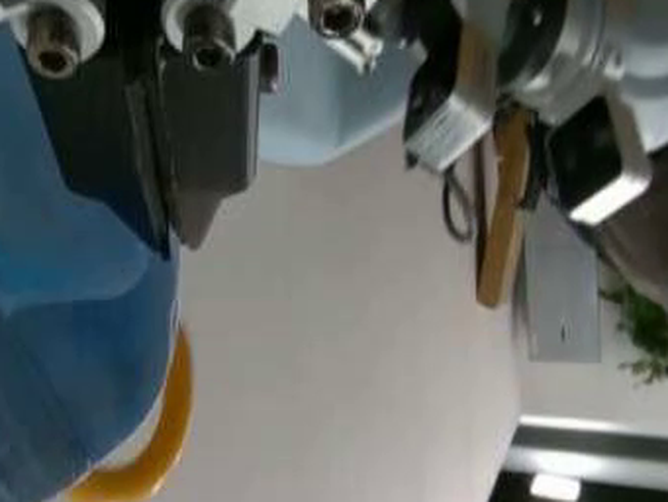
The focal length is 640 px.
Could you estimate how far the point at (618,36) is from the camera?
14.7 inches
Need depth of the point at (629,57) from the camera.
15.0 inches
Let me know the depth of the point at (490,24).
13.1 inches
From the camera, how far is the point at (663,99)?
15.7 inches
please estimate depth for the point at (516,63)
14.0 inches
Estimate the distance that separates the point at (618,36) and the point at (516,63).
2.5 inches
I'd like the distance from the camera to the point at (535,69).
14.1 inches
